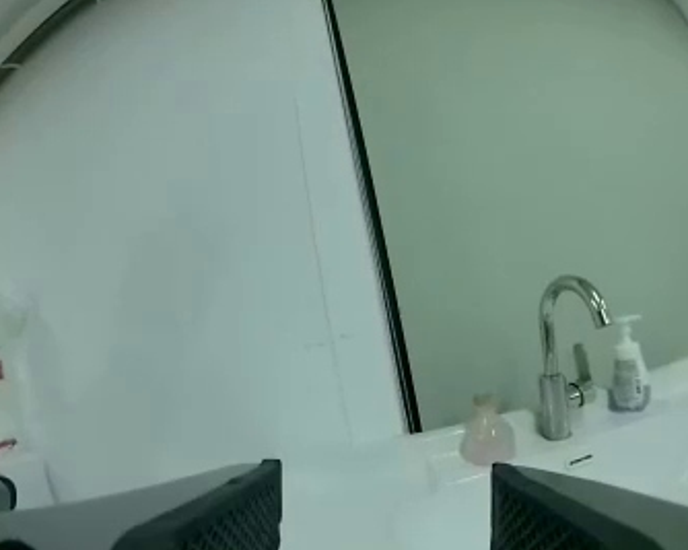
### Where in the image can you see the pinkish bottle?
(487, 437)

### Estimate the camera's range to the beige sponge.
not in frame

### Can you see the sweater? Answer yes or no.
no

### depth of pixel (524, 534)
5.8 centimeters

